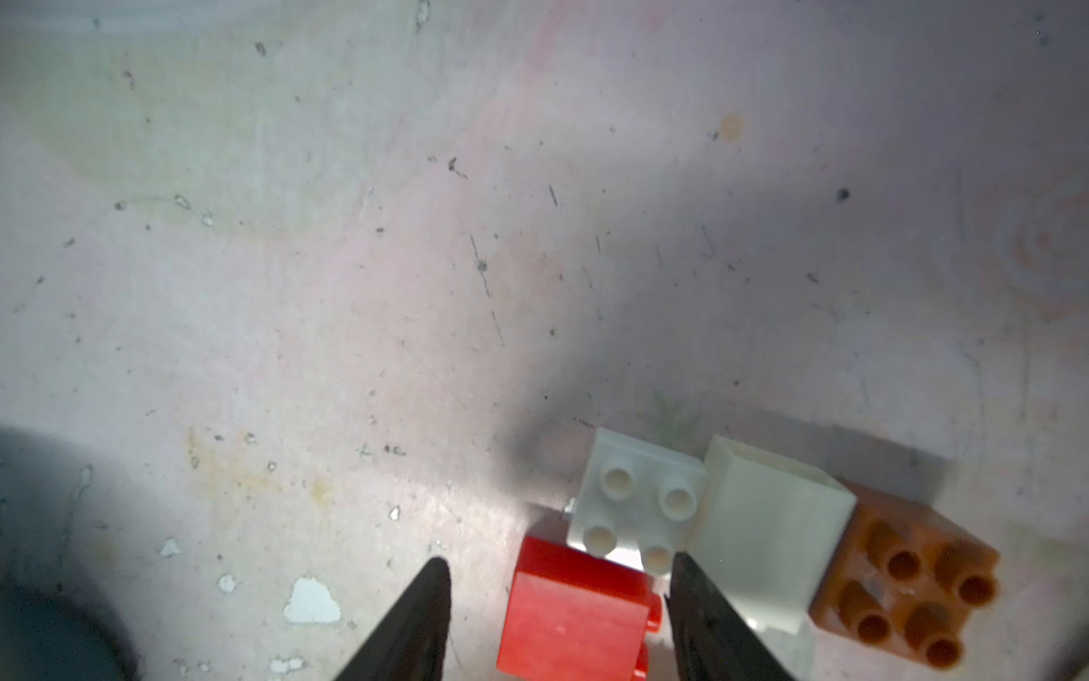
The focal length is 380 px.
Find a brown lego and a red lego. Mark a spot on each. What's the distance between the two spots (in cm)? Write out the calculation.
Brown lego: pixel (908, 572), depth: about 8.9 cm
Red lego: pixel (577, 608), depth: about 10.6 cm
Gap in the image plane: about 7.8 cm
Depth gap = 10.6 - 8.9 = 1.7 cm
Distance = sqrt(gap in the image plane^2 + depth gap^2) = sqrt(7.8^2 + 1.7^2) = 8.0 cm
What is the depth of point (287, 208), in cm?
11.2
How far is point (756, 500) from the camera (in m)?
0.097
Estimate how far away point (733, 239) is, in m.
0.101
